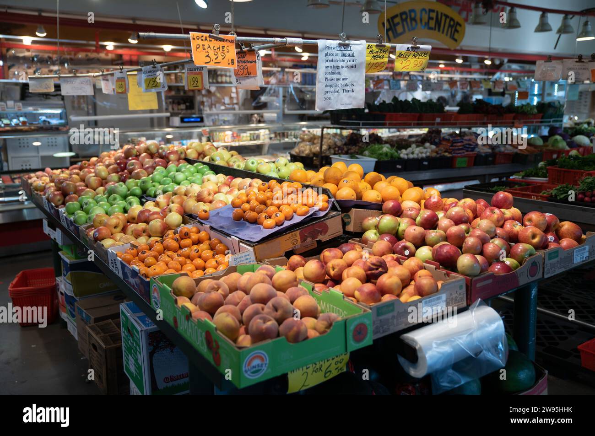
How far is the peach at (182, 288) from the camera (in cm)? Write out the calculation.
Opposite edges: (171, 287), (196, 287)
Actual span ≈ 12.2 cm
Apparent span = 196 − 171 = 25 px
Focal length ≈ 480 px
Depth = focal length × actual span ÷ apparent span = 480 × 12.2 ÷ 25 = 234.2 cm
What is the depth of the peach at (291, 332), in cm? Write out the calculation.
Opposite edges: (279, 330), (307, 330)
Actual span ≈ 11.1 cm
Apparent span = 307 − 279 = 28 px
Depth = focal length × actual span ÷ apparent span = 480 × 11.1 ÷ 28 = 190.3 cm
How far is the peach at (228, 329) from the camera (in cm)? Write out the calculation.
Opposite edges: (214, 317), (239, 336)
Actual span ≈ 12.6 cm
Apparent span = √((239 − 214)² + (336 − 317)²) = 31 px
Depth = focal length × actual span ÷ apparent span = 480 × 12.6 ÷ 31 = 195.1 cm
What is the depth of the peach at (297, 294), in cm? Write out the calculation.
Opposite edges: (288, 299), (306, 289)
Actual span ≈ 9.3 cm
Apparent span = √((306 − 288)² + (299 − 289)²) = 21 px
Depth = focal length × actual span ÷ apparent span = 480 × 9.3 ÷ 21 = 212.6 cm
